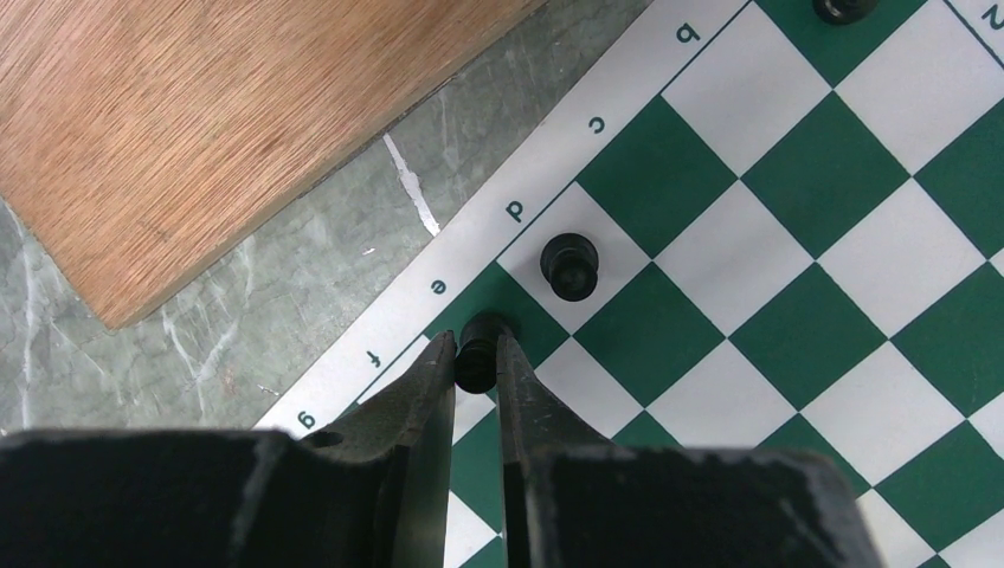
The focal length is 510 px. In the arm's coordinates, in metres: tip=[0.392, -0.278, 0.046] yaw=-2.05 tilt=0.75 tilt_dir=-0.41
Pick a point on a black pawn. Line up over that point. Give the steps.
Black pawn: at (570, 259)
Spot straight below the gripper: (479, 347)
Error right in the picture ≈ 0.025 m
Error up in the picture ≈ 0.025 m
Picture right, in the arm's axes = (cos(yaw), sin(yaw)) = (cos(-2.05), sin(-2.05)) = (-0.461, -0.887)
Picture up, in the arm's axes = (-sin(yaw), cos(yaw)) = (0.887, -0.461)
Move = error right · picture right + error up · picture up = 0.025 · (-0.461, -0.887) + 0.025 · (0.887, -0.461) = (0.011, -0.034) m
Goal = tip + move = (0.392, -0.278) + (0.011, -0.034) = (0.403, -0.312) m
Distance to move = √(0.011² + (-0.034)²) = 0.036 m
Lined up before the move (within 0.02 m)? 0.036 ≥ 0.02, so no
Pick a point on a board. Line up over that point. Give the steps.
Board: at (765, 154)
Spot straight below the gripper: (479, 347)
Error right in the picture ≈ 0.087 m
Error up in the picture ≈ 0.058 m
Picture right, in the arm's axes = (cos(yaw), sin(yaw)) = (cos(-2.05), sin(-2.05)) = (-0.461, -0.887)
Picture up, in the arm's axes = (-sin(yaw), cos(yaw)) = (0.887, -0.461)
Move = error right · picture right + error up · picture up = 0.087 · (-0.461, -0.887) + 0.058 · (0.887, -0.461) = (0.011, -0.104) m
Goal = tip + move = (0.392, -0.278) + (0.011, -0.104) = (0.403, -0.382) m
Distance to move = √(0.011² + (-0.104)²) = 0.105 m
Lined up before the move (within 0.02 m)? 0.105 ≥ 0.02, so no
